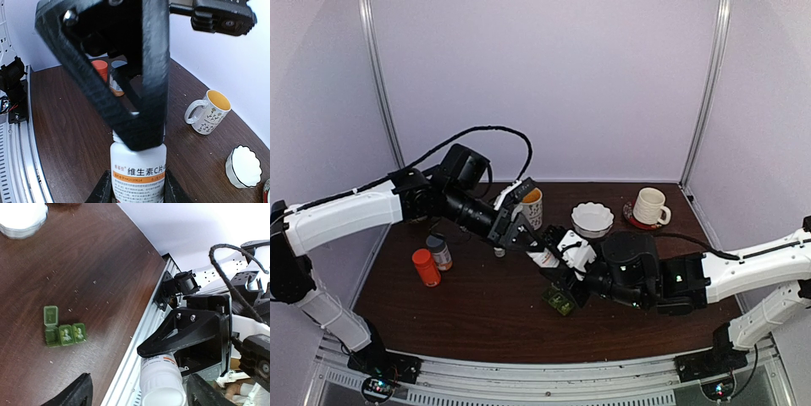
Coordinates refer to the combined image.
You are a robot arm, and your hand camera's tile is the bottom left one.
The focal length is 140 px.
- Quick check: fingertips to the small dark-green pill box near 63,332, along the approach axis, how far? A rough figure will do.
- 150 mm
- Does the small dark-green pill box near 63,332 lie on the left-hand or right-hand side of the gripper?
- left
